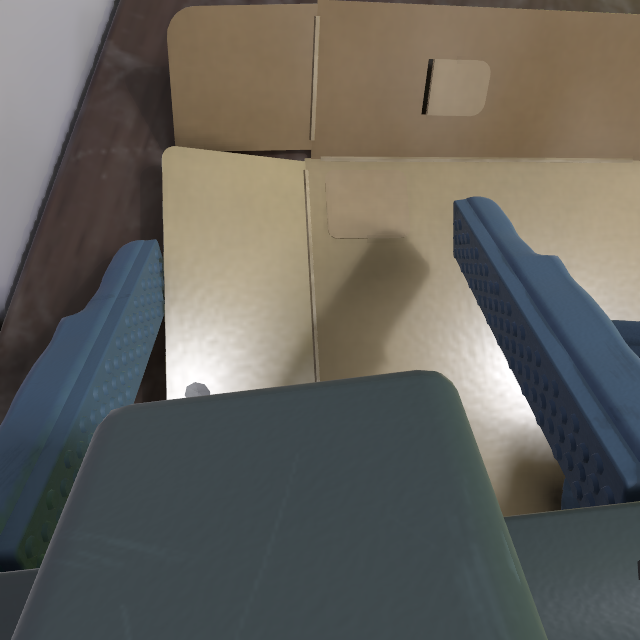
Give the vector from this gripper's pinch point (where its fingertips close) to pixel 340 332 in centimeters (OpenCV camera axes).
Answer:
(1.0, 2.4, 1.2)

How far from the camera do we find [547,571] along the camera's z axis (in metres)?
0.057

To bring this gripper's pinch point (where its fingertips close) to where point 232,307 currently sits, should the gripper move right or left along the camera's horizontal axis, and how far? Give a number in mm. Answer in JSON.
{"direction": "left", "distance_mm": 21}

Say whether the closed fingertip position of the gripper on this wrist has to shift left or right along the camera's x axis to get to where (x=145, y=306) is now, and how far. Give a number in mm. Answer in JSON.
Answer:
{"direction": "left", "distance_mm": 40}

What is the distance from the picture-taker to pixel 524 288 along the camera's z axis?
0.120 meters

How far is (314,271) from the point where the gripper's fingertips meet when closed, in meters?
0.015

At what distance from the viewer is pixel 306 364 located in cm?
17.6

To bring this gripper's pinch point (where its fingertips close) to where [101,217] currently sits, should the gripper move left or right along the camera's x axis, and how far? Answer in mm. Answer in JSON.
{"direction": "left", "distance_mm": 61}

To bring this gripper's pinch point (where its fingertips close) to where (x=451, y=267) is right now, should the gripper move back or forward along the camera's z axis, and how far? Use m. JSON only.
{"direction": "forward", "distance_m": 0.020}

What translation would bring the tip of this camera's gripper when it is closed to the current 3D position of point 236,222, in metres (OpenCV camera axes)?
(-0.021, -0.008, 0.005)

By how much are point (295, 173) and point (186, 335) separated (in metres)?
0.061

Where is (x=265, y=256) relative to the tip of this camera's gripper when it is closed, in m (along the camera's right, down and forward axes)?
(-0.013, 0.002, 0.008)

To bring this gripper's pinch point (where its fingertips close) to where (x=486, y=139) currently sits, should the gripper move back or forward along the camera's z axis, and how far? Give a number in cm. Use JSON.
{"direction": "forward", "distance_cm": 2.4}

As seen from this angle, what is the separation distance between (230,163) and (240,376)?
6.2 centimetres

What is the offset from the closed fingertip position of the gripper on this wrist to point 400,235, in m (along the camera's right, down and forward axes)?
(0.029, -0.006, 0.019)

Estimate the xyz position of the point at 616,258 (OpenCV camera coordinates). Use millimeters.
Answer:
(98, -20, 196)

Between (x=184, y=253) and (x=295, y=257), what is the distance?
3.3 cm

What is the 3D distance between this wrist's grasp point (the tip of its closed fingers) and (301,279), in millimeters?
15

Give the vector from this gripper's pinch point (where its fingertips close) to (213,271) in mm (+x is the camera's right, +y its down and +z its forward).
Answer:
(-26, 7, 0)

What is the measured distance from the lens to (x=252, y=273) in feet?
0.566
